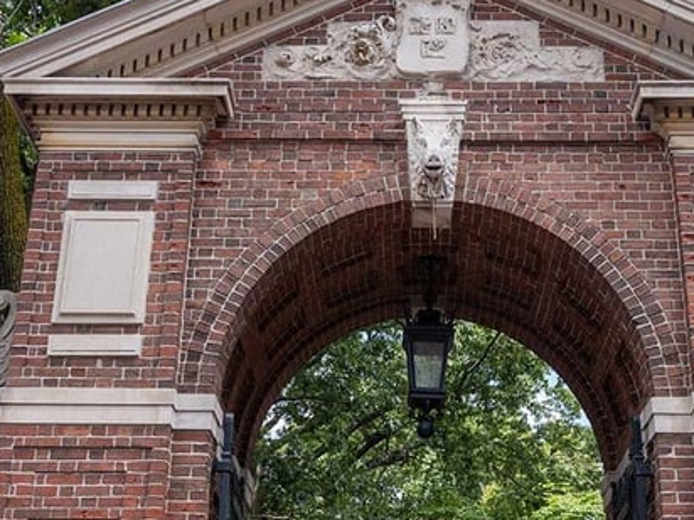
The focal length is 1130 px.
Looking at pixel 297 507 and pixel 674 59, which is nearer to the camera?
pixel 674 59

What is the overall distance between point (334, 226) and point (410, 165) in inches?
28.0

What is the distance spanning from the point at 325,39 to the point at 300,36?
199mm

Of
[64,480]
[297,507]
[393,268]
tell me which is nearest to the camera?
[64,480]

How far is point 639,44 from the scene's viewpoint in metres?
8.49

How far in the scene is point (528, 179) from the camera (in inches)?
324

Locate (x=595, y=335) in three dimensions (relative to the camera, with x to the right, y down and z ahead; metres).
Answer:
(2.02, 0.62, 9.04)

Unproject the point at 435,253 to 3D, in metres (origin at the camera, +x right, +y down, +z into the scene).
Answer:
(0.72, -0.05, 9.11)

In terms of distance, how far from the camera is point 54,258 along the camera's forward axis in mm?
8083

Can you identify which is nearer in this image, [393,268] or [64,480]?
[64,480]

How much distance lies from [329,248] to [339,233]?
0.24m

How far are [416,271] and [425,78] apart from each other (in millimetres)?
1763

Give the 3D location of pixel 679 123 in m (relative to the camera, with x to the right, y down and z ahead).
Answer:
(2.45, -1.01, 8.15)

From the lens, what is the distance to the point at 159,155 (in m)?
8.34

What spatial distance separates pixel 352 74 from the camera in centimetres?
858

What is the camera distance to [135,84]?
8.28 m

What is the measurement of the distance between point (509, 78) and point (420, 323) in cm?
207

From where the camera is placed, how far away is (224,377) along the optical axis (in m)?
8.45

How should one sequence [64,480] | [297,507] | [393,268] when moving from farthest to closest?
[297,507]
[393,268]
[64,480]

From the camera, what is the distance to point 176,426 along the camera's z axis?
25.1 feet

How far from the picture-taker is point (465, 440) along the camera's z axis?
19414 millimetres

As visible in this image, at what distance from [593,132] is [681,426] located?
2.29m

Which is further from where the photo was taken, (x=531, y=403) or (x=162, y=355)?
(x=531, y=403)
